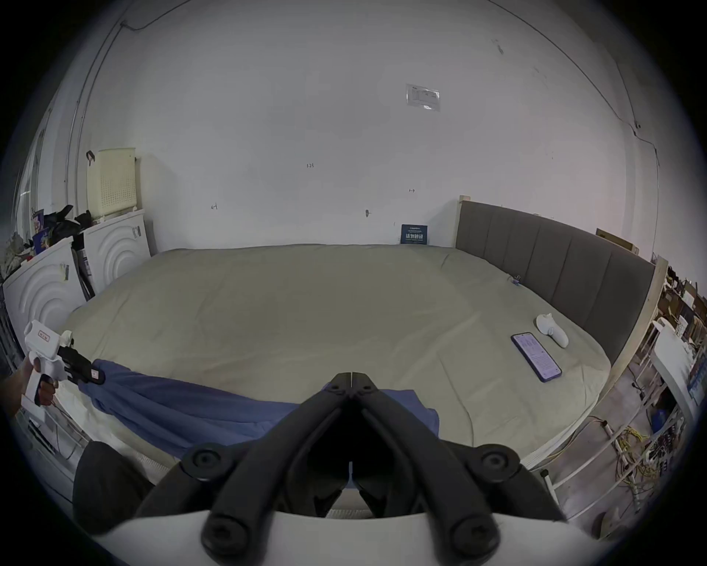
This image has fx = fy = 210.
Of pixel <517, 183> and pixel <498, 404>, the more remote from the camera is pixel <517, 183>.
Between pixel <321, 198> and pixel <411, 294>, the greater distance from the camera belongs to pixel <321, 198>.
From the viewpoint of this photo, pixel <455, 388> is 32.6 cm away.
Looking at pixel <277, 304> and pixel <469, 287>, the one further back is pixel <469, 287>.
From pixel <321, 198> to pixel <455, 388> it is 114.3 cm.
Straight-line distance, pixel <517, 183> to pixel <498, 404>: 162.6 cm.
